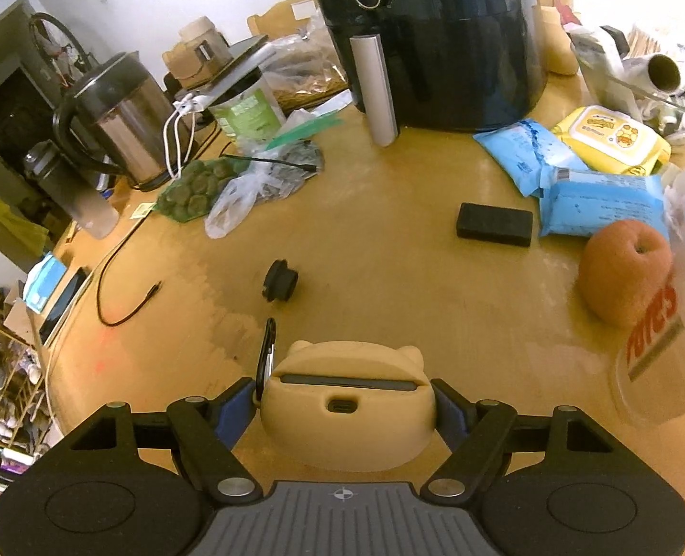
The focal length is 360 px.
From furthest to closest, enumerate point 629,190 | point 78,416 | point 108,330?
point 108,330 → point 78,416 → point 629,190

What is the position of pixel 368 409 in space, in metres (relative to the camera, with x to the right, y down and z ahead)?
(0.008, 0.040, 0.103)

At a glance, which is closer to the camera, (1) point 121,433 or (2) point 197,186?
(1) point 121,433

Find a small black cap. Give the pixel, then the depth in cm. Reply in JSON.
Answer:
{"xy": [279, 282], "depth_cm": 31.6}

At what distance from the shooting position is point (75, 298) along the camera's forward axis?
0.49 metres

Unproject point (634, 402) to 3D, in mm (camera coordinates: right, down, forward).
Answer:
(190, 77, 164)

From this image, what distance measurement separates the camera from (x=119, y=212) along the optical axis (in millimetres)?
615

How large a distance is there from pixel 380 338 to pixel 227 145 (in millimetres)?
439

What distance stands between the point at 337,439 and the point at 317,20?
0.66 metres

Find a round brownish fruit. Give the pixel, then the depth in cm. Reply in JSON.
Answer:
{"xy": [625, 273], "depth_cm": 18.3}

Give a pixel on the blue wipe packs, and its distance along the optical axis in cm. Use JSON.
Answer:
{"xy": [601, 206], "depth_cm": 24.0}

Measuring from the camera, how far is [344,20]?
32.8cm

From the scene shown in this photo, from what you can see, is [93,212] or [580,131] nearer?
[580,131]

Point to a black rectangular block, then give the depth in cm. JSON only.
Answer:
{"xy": [494, 225], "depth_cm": 29.0}

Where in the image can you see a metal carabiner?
[266,354]

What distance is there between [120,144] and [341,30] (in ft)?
1.44

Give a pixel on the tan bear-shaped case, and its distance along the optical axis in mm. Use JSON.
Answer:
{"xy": [348, 407], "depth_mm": 109}

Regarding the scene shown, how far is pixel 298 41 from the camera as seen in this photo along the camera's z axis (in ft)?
1.81

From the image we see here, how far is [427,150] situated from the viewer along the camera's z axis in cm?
39.6

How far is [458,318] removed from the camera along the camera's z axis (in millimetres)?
270

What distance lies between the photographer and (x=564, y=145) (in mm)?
300

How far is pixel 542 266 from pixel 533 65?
265 millimetres

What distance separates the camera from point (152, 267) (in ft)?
1.48
